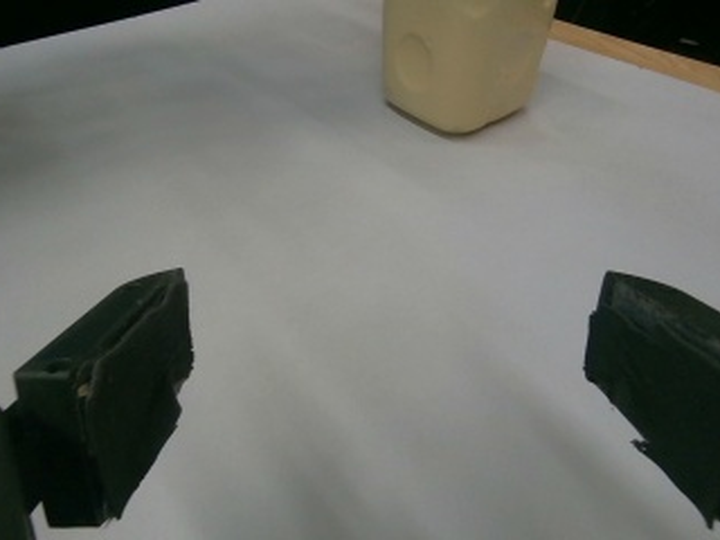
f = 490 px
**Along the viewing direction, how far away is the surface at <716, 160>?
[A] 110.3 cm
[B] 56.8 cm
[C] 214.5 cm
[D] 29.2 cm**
[D] 29.2 cm

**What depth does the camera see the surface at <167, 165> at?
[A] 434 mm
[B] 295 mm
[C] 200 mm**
[B] 295 mm

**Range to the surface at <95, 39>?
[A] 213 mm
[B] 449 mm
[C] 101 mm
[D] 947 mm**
[B] 449 mm

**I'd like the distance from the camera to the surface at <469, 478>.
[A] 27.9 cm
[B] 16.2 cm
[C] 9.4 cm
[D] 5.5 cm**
[B] 16.2 cm

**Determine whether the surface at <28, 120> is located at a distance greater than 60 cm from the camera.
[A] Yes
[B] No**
[B] No

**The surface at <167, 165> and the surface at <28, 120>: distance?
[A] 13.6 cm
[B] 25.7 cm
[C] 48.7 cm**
[A] 13.6 cm

